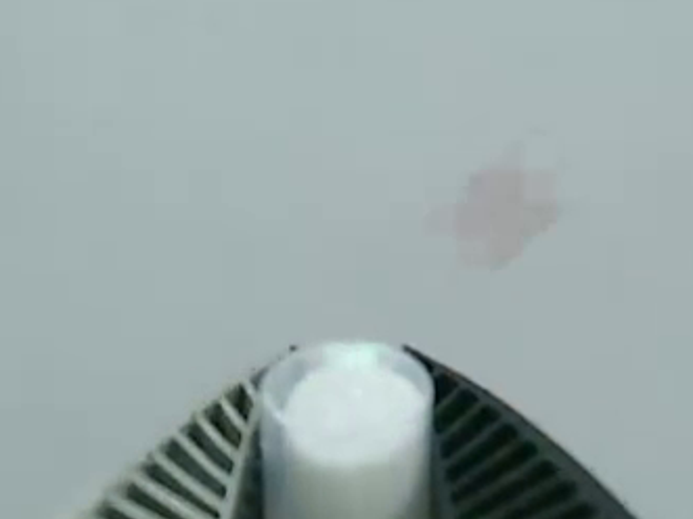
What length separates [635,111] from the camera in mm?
545

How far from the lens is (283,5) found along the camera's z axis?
48.6 cm

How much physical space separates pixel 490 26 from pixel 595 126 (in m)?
0.088

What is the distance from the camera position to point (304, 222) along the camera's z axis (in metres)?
0.521

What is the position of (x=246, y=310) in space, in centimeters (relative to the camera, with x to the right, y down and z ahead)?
(-5.5, 2.8, 52.6)

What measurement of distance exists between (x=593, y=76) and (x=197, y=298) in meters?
0.256

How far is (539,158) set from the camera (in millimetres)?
543

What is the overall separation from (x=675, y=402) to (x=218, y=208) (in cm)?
32.8

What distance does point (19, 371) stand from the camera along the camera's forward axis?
0.502 m

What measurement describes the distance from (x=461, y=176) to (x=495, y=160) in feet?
0.073

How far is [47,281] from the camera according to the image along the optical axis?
1.618 ft

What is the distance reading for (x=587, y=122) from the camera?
0.541 metres

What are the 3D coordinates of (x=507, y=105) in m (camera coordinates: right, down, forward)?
(0.092, -0.088, 0.530)

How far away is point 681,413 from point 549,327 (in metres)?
0.122

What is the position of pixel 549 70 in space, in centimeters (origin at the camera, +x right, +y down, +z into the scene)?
(11.6, -10.8, 52.9)

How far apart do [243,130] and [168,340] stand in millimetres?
120

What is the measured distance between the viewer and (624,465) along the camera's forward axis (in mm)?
621

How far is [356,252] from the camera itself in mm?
533
